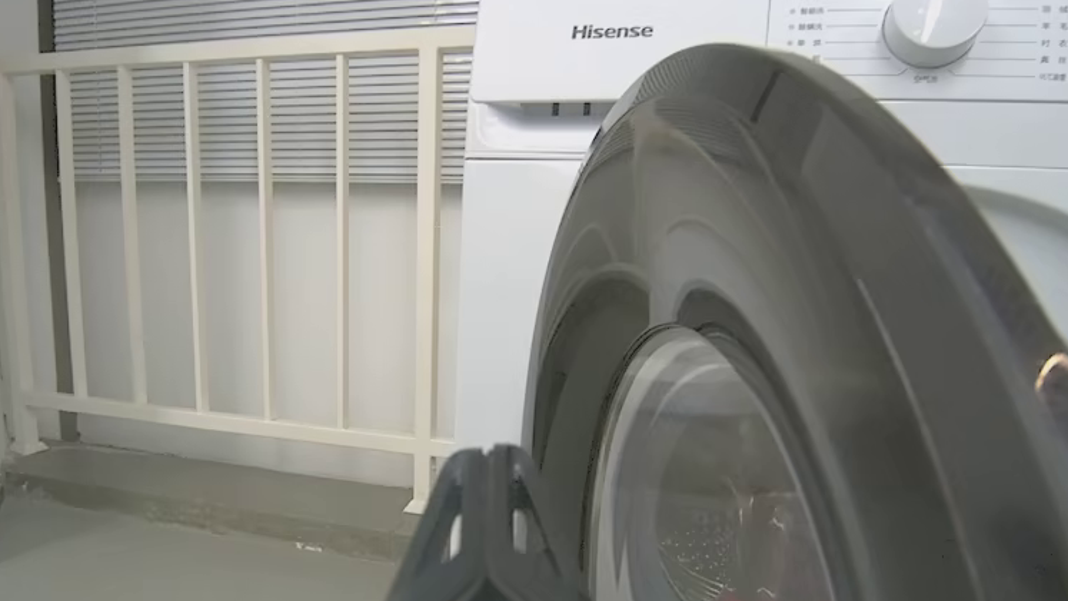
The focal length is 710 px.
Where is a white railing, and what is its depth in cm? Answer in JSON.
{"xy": [423, 42], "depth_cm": 103.0}
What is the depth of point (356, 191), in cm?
116.0
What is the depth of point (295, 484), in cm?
133.1
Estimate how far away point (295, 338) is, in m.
1.264
